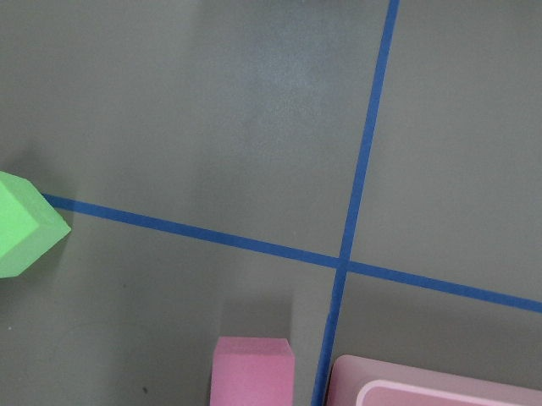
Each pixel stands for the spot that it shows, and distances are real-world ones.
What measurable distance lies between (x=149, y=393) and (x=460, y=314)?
0.287 meters

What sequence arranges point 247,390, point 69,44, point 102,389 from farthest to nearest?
1. point 69,44
2. point 102,389
3. point 247,390

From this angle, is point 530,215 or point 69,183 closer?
point 69,183

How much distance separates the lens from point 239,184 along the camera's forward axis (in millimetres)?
361

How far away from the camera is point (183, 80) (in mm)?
369

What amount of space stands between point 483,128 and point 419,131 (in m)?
0.065

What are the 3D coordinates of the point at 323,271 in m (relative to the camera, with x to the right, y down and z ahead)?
(0.047, 0.063, 0.357)

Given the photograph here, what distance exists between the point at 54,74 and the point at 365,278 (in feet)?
1.128

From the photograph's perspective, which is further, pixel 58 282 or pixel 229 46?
pixel 229 46

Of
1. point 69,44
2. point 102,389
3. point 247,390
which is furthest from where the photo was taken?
point 69,44

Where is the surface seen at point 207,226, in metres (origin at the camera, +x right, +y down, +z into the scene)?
(-0.058, 0.022, 0.355)

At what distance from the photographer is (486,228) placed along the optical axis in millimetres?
371

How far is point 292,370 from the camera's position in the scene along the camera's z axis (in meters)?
0.282

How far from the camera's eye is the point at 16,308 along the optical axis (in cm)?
33.6

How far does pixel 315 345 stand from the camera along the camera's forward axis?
34.9cm

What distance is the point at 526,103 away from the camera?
38.8cm

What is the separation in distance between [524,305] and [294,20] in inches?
13.77

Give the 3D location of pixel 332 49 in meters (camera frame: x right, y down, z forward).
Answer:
(0.060, -0.149, 0.382)

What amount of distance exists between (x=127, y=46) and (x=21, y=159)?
14.2 centimetres

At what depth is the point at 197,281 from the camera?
0.348 m

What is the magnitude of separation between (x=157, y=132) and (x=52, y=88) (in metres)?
0.105

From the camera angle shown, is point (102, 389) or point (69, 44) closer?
point (102, 389)

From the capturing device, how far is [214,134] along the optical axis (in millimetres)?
365
